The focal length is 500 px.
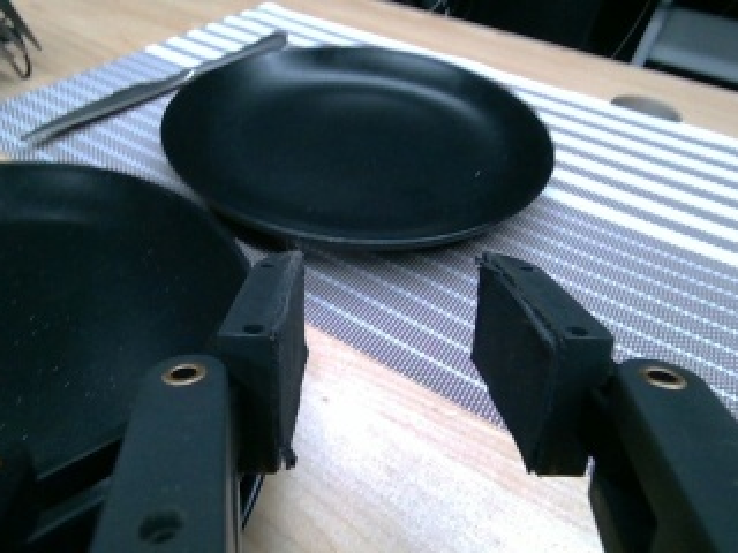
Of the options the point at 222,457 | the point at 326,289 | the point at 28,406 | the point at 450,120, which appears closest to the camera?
the point at 222,457

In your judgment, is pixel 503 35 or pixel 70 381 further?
pixel 503 35

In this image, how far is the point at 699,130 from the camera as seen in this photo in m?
0.36

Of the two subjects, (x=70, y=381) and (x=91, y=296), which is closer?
(x=70, y=381)

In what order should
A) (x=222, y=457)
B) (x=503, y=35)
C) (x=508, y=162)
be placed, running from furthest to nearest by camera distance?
1. (x=503, y=35)
2. (x=508, y=162)
3. (x=222, y=457)

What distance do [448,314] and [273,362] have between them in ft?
0.49

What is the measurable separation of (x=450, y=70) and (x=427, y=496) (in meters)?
0.27

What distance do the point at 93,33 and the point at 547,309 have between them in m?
0.47

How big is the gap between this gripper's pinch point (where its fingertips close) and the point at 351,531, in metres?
0.08

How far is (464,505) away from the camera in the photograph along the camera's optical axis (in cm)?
16.0

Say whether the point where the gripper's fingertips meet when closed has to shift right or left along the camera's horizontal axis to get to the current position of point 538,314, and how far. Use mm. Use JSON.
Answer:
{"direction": "right", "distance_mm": 24}

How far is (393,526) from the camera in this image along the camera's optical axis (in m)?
0.15

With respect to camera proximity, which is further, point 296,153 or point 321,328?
point 296,153

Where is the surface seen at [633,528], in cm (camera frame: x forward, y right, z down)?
(6.6, 3.4, 3.3)

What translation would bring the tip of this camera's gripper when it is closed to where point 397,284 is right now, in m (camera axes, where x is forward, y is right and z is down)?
(0.115, 0.009, -0.005)

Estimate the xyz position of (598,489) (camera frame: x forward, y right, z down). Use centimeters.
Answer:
(7.4, 3.3, 3.1)

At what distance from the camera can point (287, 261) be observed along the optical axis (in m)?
0.10

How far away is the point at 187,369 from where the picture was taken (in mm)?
74

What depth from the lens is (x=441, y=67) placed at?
0.34m

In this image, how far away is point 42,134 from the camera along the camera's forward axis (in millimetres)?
282

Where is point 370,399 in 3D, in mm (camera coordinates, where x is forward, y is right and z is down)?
(184, 0, 45)

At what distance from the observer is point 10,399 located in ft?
0.50

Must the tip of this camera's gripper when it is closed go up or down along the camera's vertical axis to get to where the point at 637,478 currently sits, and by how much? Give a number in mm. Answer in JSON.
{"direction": "down", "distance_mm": 18}

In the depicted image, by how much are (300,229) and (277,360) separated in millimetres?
140

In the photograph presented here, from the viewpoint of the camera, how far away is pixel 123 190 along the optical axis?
0.20 meters

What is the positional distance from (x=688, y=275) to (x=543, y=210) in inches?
2.97

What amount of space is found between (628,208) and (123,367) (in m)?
0.27
